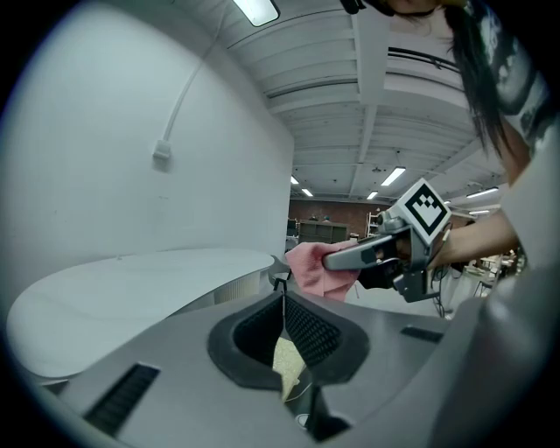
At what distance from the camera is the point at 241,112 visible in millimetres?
1043

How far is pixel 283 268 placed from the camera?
189.5cm

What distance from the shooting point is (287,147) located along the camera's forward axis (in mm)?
2057

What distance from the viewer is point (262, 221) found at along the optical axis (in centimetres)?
160.2

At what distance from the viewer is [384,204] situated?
4.256 m

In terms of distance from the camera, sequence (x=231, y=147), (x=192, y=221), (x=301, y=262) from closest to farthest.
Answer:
(x=301, y=262), (x=192, y=221), (x=231, y=147)

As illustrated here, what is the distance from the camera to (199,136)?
76.1 cm

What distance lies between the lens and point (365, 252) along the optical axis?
0.154 m

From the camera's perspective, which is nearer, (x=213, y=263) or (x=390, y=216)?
(x=390, y=216)

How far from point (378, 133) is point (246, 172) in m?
2.297

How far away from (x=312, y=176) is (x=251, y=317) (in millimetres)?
4579

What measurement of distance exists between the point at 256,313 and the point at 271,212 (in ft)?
5.722

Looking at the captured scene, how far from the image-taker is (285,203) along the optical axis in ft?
7.219

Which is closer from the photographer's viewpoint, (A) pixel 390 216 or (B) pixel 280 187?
(A) pixel 390 216

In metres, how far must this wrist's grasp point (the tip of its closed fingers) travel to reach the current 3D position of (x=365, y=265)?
0.113

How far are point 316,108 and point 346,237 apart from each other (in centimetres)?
213.5

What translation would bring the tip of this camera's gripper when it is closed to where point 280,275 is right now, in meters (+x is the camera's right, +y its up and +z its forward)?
(0.000, -0.649, 1.615)

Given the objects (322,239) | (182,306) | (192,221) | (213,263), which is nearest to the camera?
(182,306)

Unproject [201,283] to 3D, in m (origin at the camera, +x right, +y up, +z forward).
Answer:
(-0.286, -0.221, 0.416)

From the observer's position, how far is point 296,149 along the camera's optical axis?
271.0cm

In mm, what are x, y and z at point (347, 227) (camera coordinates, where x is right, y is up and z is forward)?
(1207, -59, 2188)

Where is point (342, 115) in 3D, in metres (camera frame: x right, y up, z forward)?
(0.937, 1.617, 1.533)

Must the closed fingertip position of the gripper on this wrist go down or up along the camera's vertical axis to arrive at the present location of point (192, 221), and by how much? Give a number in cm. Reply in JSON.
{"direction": "up", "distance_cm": 6.7}

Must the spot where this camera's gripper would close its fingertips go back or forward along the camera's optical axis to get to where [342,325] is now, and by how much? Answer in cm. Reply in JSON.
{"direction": "back", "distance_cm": 5.5}

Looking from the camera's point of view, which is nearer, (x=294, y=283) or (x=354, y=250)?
(x=354, y=250)

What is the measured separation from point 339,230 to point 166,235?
7.780 feet

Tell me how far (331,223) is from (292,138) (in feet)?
5.750
